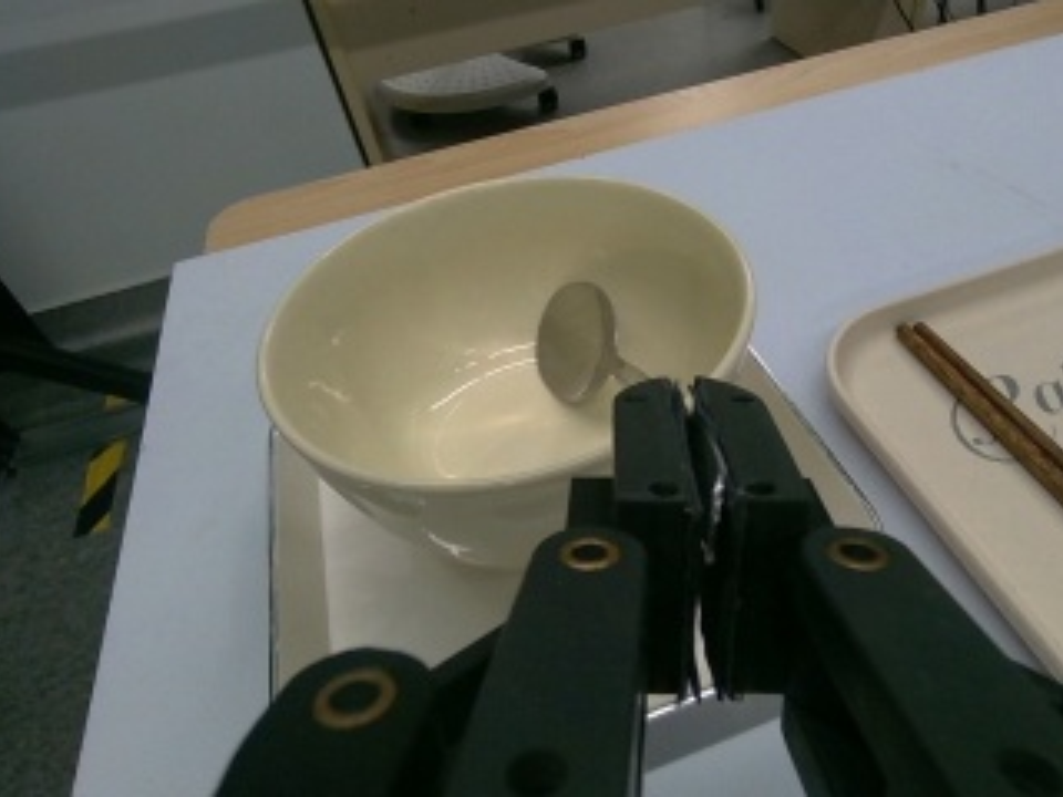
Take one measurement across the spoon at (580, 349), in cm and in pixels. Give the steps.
True span ≈ 3.3 cm
Opposite edges: (556, 297), (598, 387)
Apparent span = sqrt((598 - 556)^2 + (387 - 297)^2) = 99 px
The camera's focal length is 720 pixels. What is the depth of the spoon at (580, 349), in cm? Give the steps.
Distance = focal length * true span / apparent span = 720 * 3.3 / 99 = 24.0 cm
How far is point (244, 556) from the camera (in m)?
0.215
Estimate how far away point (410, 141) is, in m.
1.749
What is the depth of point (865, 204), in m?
0.314
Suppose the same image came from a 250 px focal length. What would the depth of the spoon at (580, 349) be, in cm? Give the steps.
Distance = focal length * true span / apparent span = 250 * 3.3 / 99 = 8.3 cm
